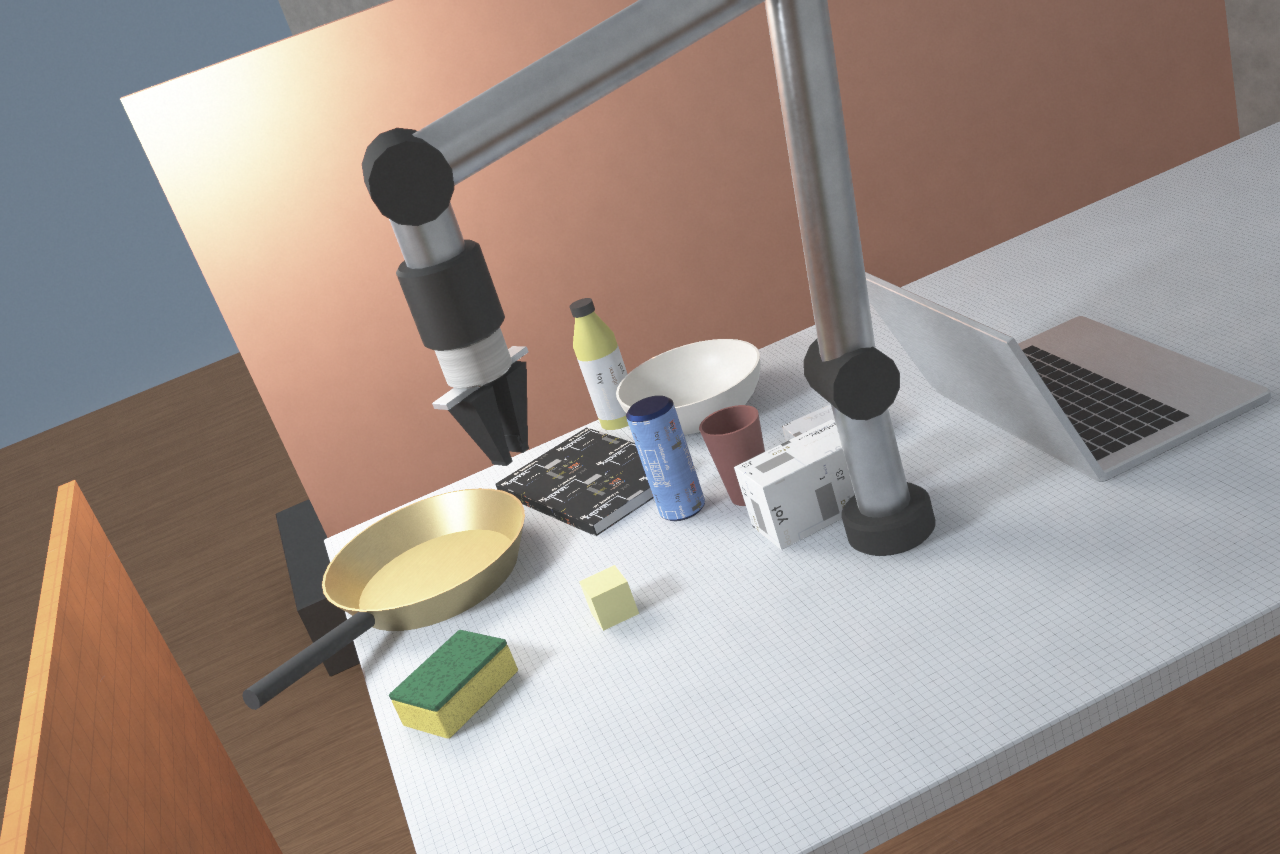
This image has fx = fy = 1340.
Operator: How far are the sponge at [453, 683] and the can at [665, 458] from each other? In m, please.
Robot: about 0.34 metres
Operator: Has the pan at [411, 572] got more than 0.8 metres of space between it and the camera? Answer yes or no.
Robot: yes
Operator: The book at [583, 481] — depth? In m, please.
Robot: about 1.59 metres
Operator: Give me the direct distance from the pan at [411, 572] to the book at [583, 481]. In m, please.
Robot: about 0.23 metres
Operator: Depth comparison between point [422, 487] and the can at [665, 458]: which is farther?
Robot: point [422, 487]
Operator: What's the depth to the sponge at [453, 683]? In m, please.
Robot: about 1.25 metres
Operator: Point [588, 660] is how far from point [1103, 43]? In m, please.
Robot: about 1.45 metres
